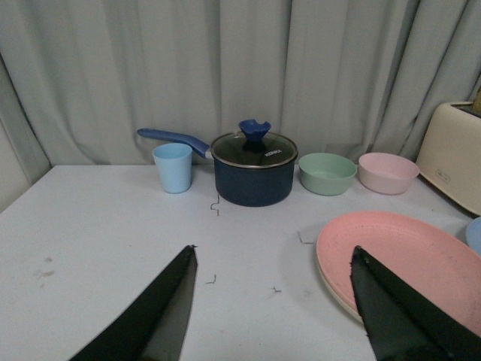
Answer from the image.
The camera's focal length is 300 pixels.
Give the horizontal offset in the image from the fingertips to the pink plate seen at (431,259). Use centimeters.

27.0 to the right

What forward advance puts the fingertips level with the pink plate seen at (431,259)? Use centimeters. Leave out the unit.

24.2

